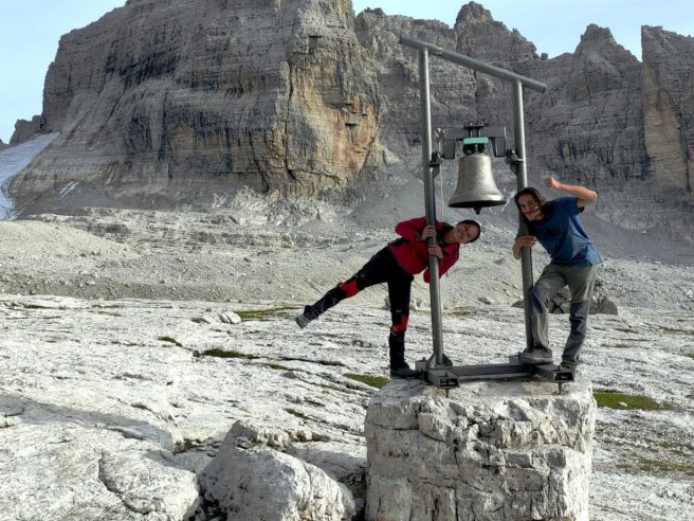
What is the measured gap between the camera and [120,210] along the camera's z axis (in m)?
71.3

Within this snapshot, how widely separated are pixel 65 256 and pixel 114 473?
4452cm

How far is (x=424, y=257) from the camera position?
9.83 meters

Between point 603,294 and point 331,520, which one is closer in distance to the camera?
point 331,520

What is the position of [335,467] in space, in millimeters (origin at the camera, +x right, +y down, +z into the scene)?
(-130, 2336, 9144)

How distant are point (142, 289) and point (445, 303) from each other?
58.6ft

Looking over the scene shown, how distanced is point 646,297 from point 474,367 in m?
53.9

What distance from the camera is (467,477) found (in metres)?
7.77

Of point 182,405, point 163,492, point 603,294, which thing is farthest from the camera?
point 603,294

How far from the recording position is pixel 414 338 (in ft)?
78.5

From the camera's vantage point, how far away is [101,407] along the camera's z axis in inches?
414

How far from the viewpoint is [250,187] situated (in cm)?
7894

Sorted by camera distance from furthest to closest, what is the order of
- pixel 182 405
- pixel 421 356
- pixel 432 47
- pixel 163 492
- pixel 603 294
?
pixel 603 294
pixel 421 356
pixel 182 405
pixel 432 47
pixel 163 492

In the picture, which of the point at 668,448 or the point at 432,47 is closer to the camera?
the point at 432,47

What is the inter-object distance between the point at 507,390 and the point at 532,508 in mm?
1335

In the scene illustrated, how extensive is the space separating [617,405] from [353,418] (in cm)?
632

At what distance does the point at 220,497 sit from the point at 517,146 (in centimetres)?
504

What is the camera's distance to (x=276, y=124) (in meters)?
79.2

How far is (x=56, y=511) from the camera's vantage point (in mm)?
7256

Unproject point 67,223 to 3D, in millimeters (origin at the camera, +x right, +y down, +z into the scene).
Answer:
(-22583, -2949, 63635)

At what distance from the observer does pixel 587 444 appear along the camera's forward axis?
823 centimetres

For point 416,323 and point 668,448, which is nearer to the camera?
point 668,448

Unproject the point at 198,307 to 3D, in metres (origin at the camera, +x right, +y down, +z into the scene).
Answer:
(-5.90, 1.86, 31.58)
